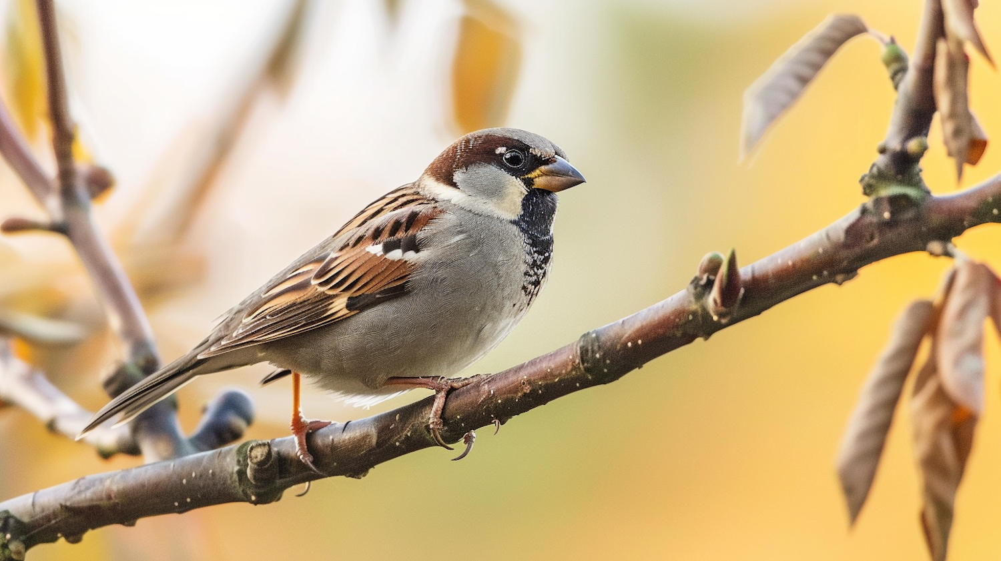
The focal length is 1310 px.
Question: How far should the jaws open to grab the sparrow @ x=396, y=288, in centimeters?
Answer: 6.3 centimeters

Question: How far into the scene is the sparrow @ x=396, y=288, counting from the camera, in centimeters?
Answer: 33.6 centimeters

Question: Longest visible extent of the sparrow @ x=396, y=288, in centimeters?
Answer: 14.5 centimeters

